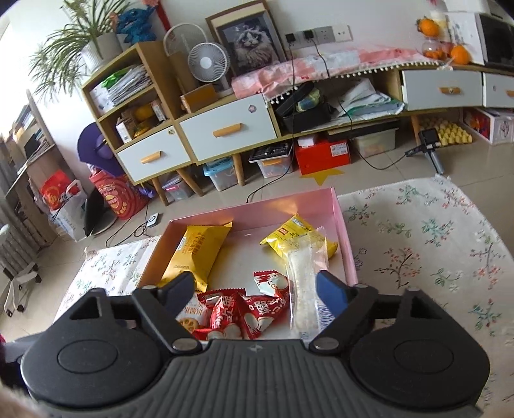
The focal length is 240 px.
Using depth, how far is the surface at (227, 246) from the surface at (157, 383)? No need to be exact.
301 millimetres
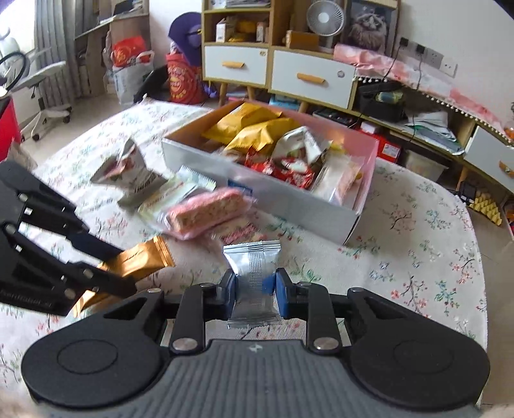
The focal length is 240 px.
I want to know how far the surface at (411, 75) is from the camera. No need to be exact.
667 millimetres
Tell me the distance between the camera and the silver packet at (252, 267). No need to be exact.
131 millimetres
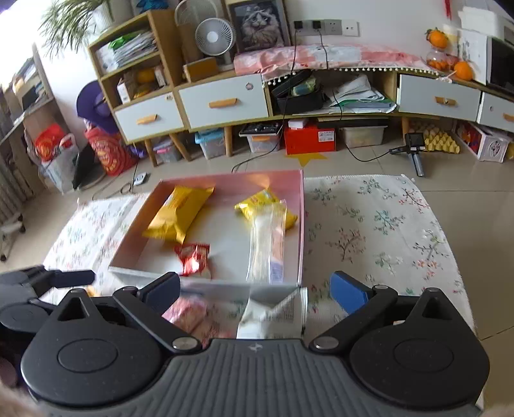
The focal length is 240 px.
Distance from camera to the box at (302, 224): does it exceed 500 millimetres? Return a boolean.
false
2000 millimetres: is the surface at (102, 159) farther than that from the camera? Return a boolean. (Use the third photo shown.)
false
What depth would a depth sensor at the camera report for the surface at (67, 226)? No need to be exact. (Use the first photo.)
1309 millimetres
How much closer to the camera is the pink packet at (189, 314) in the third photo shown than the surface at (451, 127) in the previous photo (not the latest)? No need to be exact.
517 millimetres
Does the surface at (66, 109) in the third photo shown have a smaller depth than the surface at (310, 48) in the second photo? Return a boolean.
false
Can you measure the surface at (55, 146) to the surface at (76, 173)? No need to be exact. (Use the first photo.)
302 millimetres
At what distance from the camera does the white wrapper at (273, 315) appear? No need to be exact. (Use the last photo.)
194 millimetres
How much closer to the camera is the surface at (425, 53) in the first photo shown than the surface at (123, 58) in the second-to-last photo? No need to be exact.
483 millimetres
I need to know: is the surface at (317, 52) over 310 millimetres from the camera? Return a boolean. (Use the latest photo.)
true
